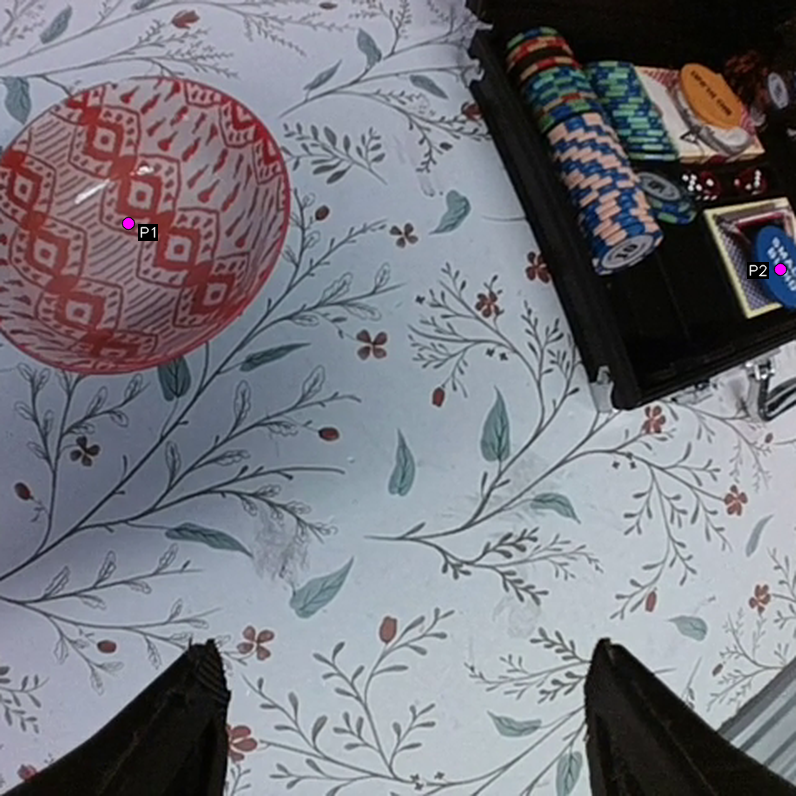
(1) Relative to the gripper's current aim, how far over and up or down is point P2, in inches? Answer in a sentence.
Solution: The offset is 8.2in right and 1.4in up.
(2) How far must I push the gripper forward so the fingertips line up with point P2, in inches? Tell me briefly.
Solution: 8.0in along the approach axis.
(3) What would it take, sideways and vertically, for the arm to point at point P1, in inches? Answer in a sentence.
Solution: 4.6in left and 2.3in up should do it.
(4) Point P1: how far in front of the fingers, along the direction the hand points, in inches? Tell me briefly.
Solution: 6.3in ahead.
